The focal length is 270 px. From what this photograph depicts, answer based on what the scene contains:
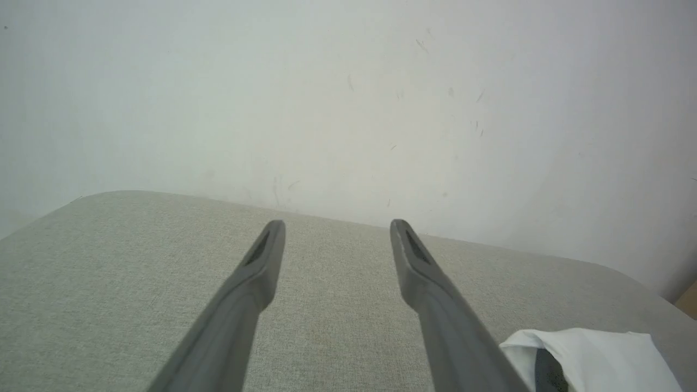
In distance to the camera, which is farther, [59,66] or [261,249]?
[59,66]

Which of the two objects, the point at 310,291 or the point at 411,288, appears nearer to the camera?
the point at 411,288

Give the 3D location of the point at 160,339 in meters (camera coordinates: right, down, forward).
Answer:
(-0.152, 0.108, 0.213)

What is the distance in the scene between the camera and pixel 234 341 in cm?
6.3

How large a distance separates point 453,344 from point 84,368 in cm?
26.1

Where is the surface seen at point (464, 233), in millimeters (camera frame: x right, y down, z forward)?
(306, 68, 693)

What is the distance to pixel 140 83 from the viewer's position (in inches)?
20.29

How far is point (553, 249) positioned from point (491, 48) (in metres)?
0.563

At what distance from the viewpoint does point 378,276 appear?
1.118 feet

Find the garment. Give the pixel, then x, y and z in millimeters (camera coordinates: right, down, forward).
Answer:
[598,353], at (224, 130, 224)

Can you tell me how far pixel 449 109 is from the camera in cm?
55.6

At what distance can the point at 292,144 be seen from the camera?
57.9cm

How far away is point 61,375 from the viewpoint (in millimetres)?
175

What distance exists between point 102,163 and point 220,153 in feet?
0.900

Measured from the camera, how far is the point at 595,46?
19.97 inches

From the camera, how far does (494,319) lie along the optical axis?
0.308m

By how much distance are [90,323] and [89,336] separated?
0.60 inches
